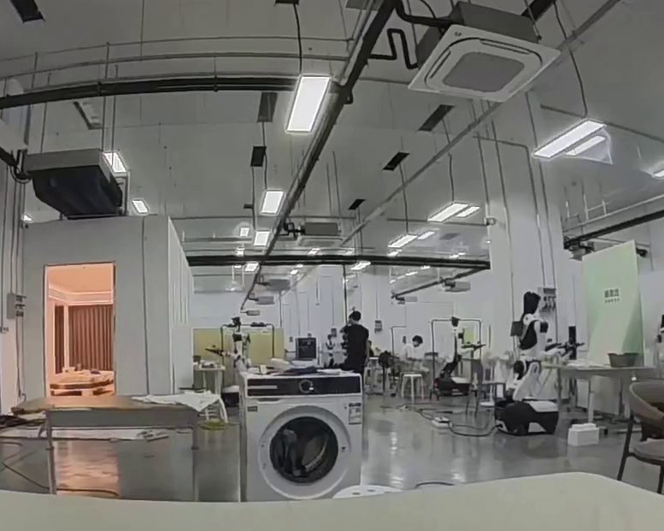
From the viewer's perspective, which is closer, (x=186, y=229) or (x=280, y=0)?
(x=280, y=0)

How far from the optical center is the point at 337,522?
1.02m

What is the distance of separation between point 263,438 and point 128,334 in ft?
17.33

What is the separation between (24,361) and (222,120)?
5.58 meters

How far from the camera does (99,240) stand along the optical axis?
22.705 feet

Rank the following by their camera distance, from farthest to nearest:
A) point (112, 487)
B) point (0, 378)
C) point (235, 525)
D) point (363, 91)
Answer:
point (363, 91)
point (0, 378)
point (112, 487)
point (235, 525)

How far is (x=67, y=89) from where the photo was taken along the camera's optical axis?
444.1 cm

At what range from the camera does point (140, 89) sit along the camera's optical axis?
4.72 meters

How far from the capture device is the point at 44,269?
655.5 centimetres

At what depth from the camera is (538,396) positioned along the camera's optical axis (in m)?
5.42

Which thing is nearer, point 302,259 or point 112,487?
point 112,487

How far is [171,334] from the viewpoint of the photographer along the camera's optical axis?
23.154 feet

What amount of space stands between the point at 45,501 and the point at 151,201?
8904mm

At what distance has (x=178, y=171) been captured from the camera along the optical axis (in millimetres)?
9359

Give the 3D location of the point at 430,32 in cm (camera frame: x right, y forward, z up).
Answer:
(91.3, 391.5, 199.3)

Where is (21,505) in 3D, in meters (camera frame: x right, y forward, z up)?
(-0.764, 0.928, -0.592)

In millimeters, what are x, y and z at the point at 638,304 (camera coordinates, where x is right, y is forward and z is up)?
(3595, 5028, -278)

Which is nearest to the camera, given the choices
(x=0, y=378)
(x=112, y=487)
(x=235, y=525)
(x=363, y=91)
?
(x=235, y=525)

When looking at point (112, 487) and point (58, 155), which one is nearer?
point (112, 487)

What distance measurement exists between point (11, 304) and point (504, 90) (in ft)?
22.54

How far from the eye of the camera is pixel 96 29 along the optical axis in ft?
18.52

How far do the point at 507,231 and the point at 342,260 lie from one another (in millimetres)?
3011

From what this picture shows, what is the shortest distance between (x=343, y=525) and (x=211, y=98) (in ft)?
26.95
